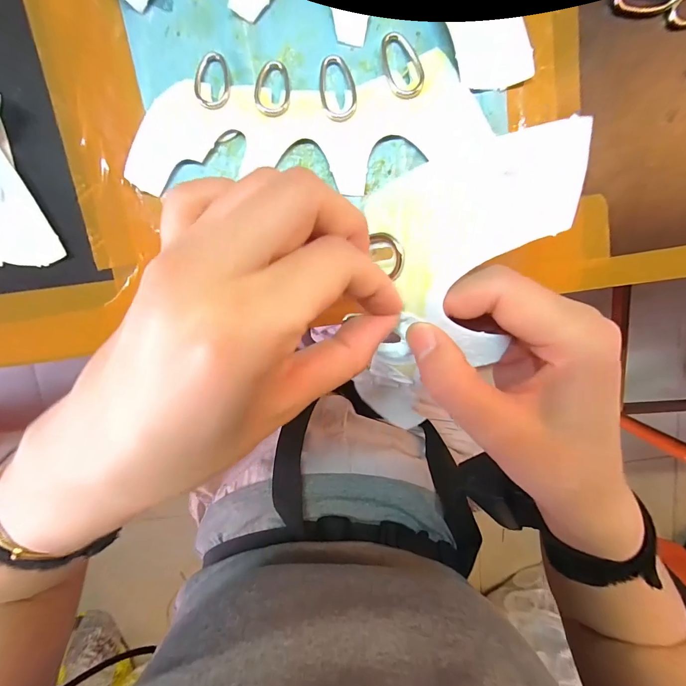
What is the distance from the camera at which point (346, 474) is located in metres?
0.324

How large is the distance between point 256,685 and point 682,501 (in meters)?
1.442

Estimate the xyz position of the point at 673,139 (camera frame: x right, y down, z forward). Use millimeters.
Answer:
(191, -118, 204)

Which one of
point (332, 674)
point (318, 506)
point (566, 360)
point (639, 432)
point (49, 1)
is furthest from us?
point (639, 432)

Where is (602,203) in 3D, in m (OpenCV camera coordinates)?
(0.153, -0.082, 0.209)

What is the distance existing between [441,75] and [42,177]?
9.46 inches

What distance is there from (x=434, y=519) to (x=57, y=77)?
43.9cm

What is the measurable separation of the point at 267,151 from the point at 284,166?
0.012 metres

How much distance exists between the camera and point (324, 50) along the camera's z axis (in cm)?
19.5

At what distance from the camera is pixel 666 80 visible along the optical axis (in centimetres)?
20.1

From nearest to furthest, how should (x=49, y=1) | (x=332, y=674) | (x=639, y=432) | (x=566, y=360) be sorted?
(x=566, y=360)
(x=332, y=674)
(x=49, y=1)
(x=639, y=432)

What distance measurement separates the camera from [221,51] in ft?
0.640

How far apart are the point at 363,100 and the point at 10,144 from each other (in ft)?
0.667

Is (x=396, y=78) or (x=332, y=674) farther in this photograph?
(x=396, y=78)

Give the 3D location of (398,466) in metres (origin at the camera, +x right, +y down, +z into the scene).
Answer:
(0.054, 0.121, 0.346)

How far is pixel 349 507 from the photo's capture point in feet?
1.056

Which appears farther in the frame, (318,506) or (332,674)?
(318,506)

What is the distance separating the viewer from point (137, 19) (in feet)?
0.631

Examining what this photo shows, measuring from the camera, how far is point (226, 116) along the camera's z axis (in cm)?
19.8

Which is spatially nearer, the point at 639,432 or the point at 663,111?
the point at 663,111

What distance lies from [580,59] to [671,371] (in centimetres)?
117.1

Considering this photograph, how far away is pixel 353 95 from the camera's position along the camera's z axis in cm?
19.5

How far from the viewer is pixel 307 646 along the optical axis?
173 millimetres
